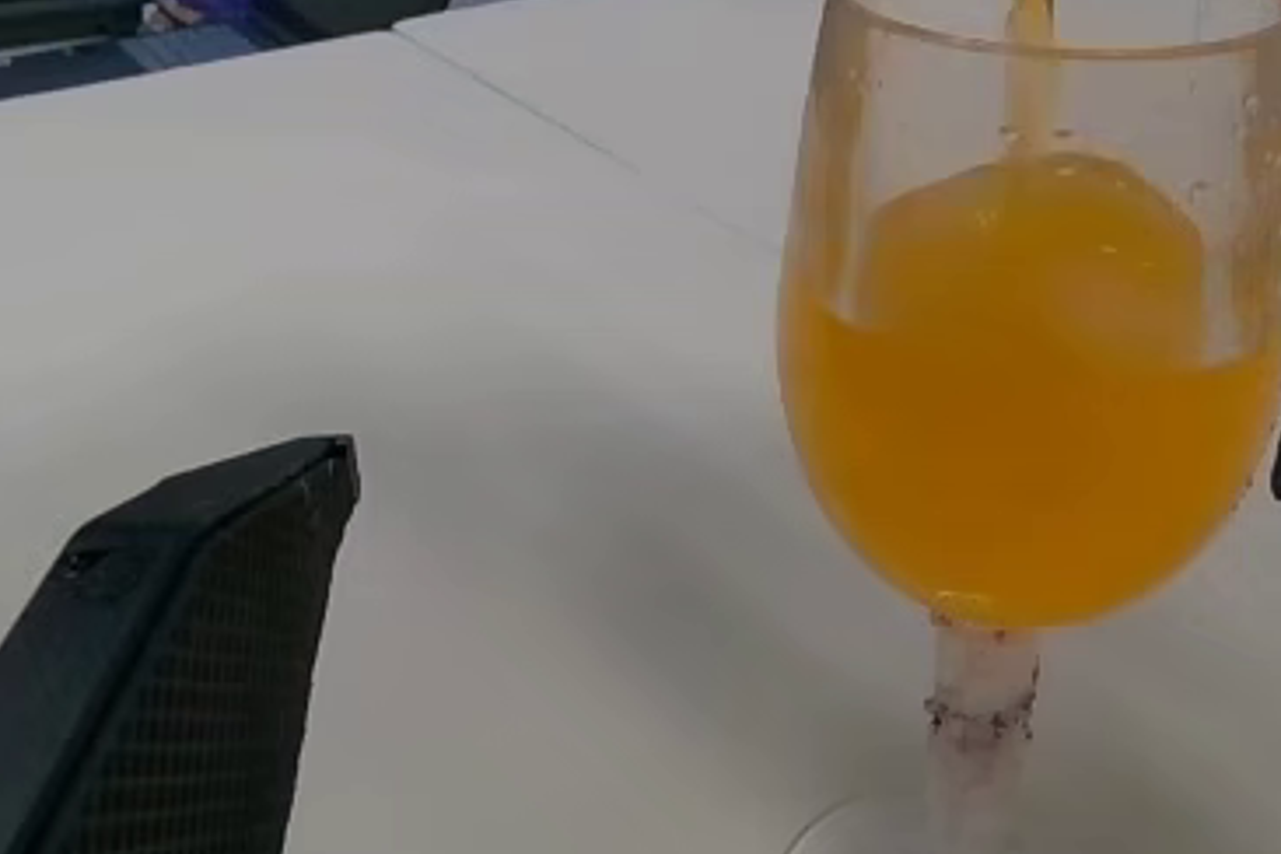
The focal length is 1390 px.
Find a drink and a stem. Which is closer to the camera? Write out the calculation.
Drink: pixel (1027, 425), depth ~ 17.5 cm
Stem: pixel (988, 670), depth ~ 21.8 cm
Comparison: 17.5 < 21.8
Closer: drink
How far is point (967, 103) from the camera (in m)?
0.164
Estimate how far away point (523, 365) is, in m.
0.434
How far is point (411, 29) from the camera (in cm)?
76.0
